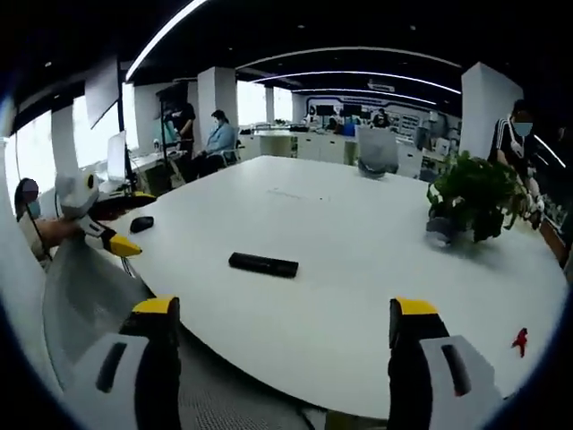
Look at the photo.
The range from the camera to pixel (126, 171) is 748 millimetres.
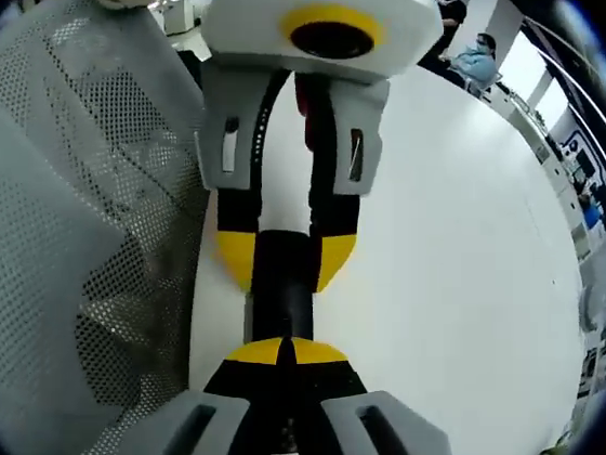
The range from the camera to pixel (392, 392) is 127 millimetres.
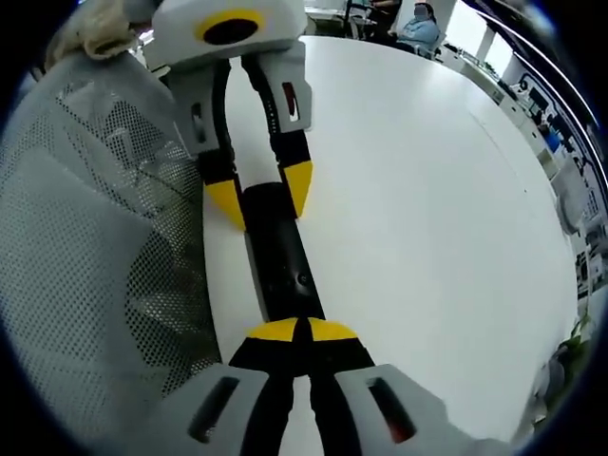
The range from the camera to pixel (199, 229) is 165 millimetres.
